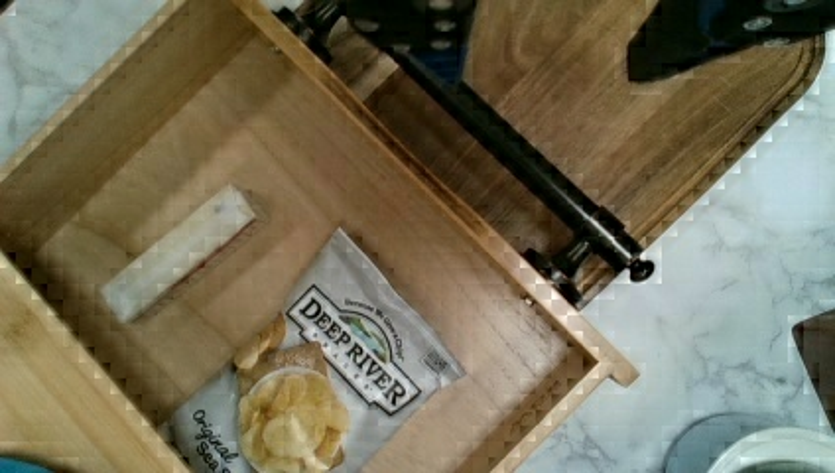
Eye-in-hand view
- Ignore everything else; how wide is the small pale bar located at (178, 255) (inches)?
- 1.3 in
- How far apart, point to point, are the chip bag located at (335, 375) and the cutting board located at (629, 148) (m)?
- 0.262 m
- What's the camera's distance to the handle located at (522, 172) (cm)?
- 38.0 cm
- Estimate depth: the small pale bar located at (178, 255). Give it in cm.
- 41.9 cm
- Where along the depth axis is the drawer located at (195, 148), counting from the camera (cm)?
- 46.6 cm
